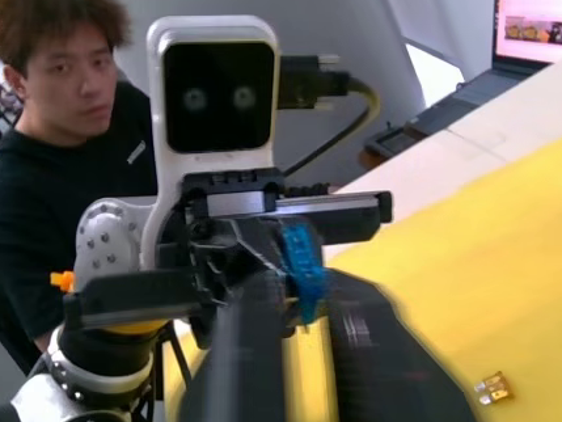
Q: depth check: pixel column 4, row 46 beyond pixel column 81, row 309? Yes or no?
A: yes
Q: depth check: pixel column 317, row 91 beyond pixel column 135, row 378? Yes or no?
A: no
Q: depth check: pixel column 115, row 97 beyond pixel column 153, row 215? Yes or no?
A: yes
